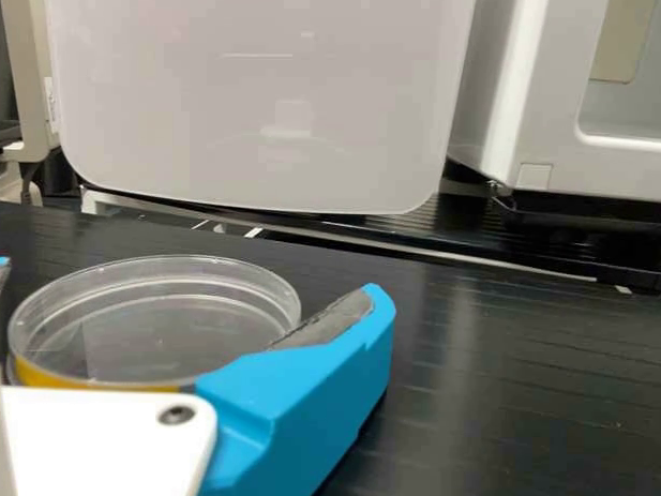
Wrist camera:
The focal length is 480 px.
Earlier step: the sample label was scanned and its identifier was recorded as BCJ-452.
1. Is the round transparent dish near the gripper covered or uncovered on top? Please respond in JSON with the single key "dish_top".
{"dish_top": "uncovered"}
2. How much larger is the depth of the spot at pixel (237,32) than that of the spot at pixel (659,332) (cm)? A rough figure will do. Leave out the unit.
8
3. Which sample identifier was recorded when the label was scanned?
BCJ-452
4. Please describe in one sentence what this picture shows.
The picture shows a blue and white gripper beside a round, clear dish on a black surface, with pale, box-like equipment in the background.
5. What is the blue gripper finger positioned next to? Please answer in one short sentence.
The blue gripper finger is next to a round transparent dish.
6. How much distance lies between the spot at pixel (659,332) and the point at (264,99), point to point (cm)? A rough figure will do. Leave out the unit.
27
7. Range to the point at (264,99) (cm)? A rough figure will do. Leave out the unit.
33
